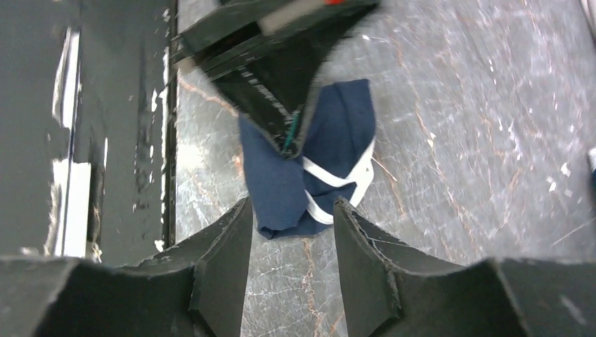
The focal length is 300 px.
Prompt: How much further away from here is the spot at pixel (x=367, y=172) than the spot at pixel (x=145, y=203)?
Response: 0.034 m.

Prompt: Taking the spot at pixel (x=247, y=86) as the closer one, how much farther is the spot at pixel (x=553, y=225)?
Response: Close to 0.103 m.

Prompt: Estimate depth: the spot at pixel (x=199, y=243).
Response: That's 0.088 m.

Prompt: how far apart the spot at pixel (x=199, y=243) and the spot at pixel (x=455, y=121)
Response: 0.261 m or so.

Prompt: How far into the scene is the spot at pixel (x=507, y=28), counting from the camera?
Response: The spot at pixel (x=507, y=28) sits about 0.311 m away.

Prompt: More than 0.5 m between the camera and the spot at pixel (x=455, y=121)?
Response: no

